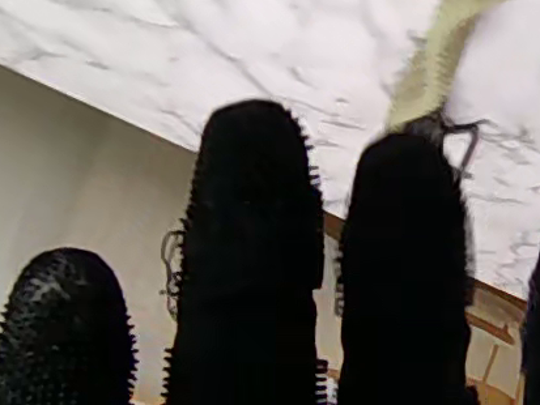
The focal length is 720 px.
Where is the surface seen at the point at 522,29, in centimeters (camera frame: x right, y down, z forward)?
(7.6, -5.2, 21.0)

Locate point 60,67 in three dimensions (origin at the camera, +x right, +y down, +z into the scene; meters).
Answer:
(-0.118, -0.077, 0.445)

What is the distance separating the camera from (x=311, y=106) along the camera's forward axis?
34.6 centimetres

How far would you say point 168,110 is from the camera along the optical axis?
0.447 metres

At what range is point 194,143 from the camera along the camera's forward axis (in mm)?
503

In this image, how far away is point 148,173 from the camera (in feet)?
1.915

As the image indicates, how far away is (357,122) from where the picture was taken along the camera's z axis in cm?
34.2

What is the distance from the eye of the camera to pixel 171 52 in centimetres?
34.8

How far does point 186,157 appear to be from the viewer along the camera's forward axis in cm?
60.0

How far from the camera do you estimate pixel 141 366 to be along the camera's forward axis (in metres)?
0.551

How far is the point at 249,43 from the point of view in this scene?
30.3cm
